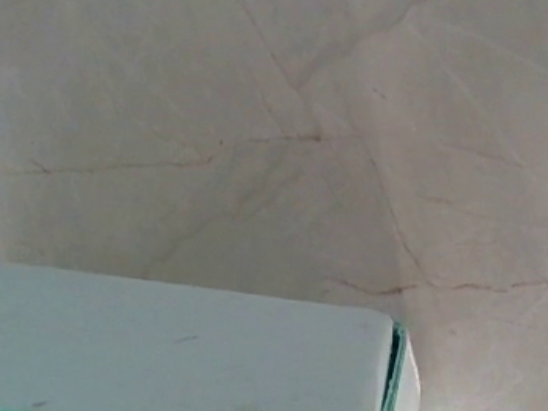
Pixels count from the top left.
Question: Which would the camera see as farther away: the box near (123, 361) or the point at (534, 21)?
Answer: point at (534, 21)

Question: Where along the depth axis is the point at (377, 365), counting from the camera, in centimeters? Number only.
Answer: 9.3

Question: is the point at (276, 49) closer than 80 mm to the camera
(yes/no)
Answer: no

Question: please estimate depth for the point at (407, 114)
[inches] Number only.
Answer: 7.2

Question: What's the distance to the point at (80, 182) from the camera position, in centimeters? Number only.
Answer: 21.8

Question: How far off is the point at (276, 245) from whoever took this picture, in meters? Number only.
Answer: 0.201

